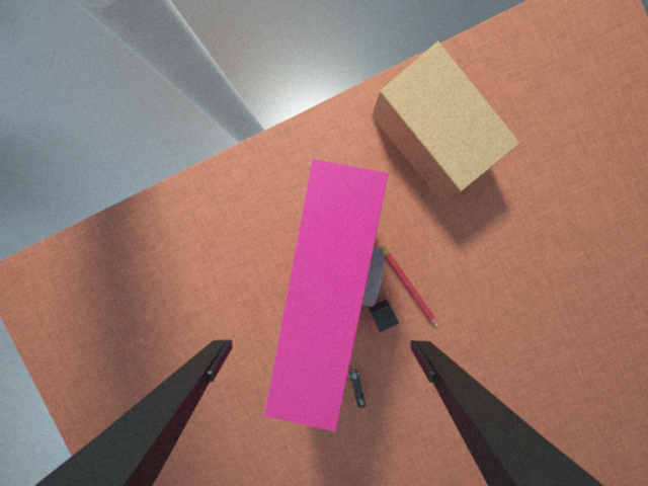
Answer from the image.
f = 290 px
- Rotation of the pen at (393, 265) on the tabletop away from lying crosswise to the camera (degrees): 55
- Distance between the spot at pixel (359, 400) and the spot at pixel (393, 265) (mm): 166
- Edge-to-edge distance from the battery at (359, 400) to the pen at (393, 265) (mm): 104
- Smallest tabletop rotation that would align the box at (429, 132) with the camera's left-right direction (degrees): 50
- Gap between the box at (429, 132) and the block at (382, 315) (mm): 133
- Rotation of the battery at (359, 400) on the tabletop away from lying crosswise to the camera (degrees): 76
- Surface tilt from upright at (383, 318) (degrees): 90
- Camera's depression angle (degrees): 86
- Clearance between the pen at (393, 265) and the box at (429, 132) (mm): 83
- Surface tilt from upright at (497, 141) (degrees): 90
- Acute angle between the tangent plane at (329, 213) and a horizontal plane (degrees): 0
